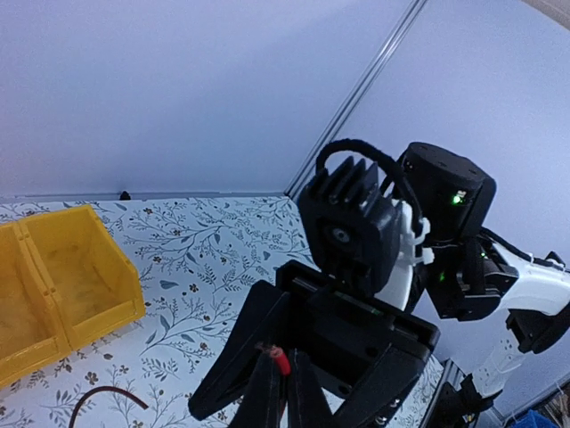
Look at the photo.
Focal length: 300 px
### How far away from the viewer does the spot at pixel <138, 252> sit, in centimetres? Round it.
The camera is 48 centimetres from the spot at pixel <138, 252>.

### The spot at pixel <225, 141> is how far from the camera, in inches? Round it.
Depth: 27 inches.

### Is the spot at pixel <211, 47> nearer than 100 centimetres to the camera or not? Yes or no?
Yes.

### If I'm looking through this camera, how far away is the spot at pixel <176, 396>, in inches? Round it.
Roughly 13 inches.

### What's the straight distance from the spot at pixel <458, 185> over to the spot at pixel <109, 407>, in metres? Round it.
Straight line: 0.41 metres.

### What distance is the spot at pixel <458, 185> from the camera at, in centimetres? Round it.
I'd estimate 16 centimetres.

